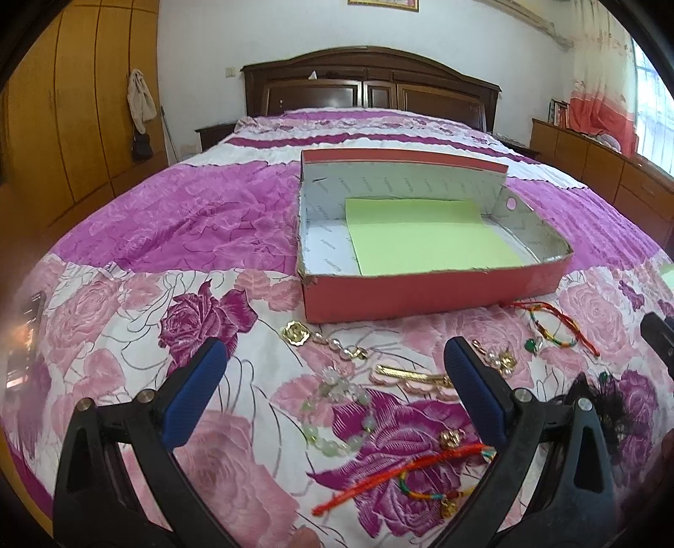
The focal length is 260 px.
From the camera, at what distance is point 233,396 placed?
13.5 centimetres

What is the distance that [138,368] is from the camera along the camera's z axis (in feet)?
0.46

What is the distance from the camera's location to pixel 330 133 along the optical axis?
36.58 inches

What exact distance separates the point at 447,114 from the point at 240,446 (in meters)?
2.13

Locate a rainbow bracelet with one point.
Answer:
(405, 474)

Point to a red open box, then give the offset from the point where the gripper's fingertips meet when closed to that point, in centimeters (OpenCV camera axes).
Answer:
(434, 295), offset (7.5, -1.5, 4.9)

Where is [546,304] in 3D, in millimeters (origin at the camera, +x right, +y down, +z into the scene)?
(210, 34, 189)

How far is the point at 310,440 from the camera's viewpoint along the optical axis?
118 mm

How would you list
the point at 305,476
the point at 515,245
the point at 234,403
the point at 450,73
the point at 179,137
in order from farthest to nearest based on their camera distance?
the point at 179,137, the point at 450,73, the point at 515,245, the point at 234,403, the point at 305,476

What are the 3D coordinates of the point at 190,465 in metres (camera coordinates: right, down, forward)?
(-0.077, 0.107, 0.094)

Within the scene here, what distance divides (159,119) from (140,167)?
49.6cm

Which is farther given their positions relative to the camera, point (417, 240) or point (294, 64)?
point (294, 64)

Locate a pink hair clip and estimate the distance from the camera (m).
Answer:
(411, 377), 0.149 m

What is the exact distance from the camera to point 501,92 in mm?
1438

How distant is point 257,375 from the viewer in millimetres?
149

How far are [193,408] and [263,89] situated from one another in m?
2.13

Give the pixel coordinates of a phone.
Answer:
(25, 333)

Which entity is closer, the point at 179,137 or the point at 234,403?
the point at 234,403

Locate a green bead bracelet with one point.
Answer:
(337, 409)

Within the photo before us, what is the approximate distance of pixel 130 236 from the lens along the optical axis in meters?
0.28

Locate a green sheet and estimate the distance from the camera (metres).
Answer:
(426, 238), 0.277 metres

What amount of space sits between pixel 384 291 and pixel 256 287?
4.19 inches

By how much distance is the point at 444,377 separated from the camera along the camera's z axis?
0.15 m
